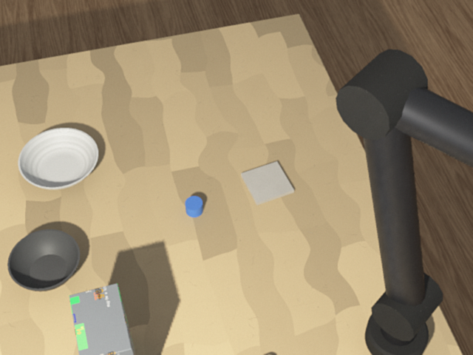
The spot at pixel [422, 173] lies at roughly 2.16 m from the camera.
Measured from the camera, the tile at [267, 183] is 1.29 m away.
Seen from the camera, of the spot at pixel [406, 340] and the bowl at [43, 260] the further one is the bowl at [43, 260].
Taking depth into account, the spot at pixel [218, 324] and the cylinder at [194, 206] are 0.21 m apart.
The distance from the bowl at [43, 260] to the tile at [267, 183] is 0.40 m.
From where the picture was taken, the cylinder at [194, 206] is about 1.24 m away.
